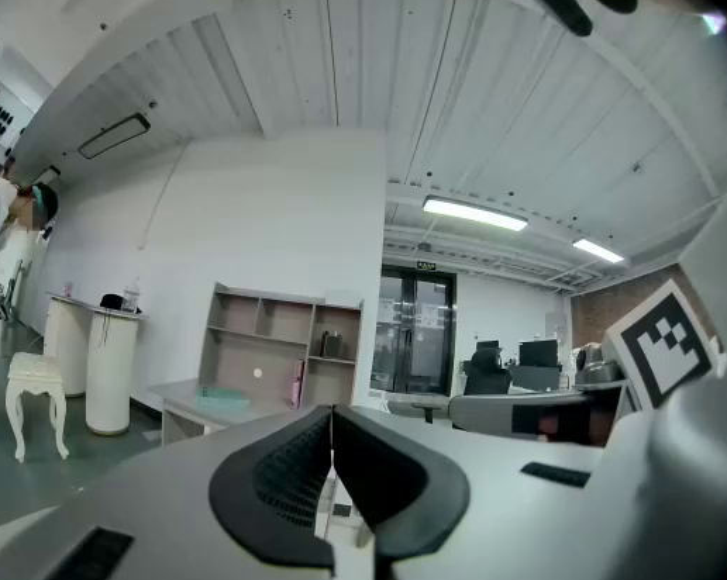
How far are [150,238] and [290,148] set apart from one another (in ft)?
4.64

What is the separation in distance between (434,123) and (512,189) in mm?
1293

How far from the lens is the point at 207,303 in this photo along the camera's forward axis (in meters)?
1.15

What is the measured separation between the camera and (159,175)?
4.556ft

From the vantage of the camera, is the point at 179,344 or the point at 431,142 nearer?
the point at 179,344

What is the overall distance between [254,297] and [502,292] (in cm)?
479.2

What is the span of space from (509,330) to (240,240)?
16.103 feet

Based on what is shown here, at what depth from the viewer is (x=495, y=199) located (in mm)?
2412

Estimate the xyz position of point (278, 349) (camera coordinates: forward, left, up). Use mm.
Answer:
(1124, 487, -347)

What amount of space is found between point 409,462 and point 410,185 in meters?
2.72

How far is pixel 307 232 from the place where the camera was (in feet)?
4.37

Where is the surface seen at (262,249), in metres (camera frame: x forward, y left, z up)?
(1.274, 0.648, 0.272)

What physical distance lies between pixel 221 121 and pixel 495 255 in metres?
4.52

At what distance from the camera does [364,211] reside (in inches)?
55.58

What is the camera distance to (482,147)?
5.721 ft

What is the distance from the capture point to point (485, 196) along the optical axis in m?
2.40

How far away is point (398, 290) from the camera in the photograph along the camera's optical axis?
13.538ft

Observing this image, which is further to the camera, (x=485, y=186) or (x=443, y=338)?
(x=443, y=338)

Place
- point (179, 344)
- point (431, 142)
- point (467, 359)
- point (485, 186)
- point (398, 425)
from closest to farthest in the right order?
1. point (398, 425)
2. point (179, 344)
3. point (431, 142)
4. point (485, 186)
5. point (467, 359)

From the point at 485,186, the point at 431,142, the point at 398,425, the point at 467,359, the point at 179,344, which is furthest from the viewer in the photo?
the point at 467,359

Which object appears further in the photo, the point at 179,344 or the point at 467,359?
the point at 467,359

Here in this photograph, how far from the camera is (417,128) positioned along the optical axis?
166.9cm

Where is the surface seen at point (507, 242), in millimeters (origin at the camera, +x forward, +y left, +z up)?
(3172, -2335, 771)
